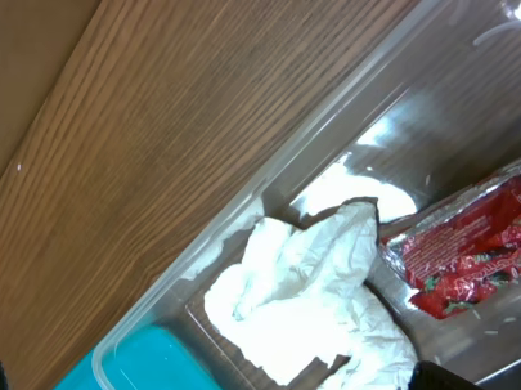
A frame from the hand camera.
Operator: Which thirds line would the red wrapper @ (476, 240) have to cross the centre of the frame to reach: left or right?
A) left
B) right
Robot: A
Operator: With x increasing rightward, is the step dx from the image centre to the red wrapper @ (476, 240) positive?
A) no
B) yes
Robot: B
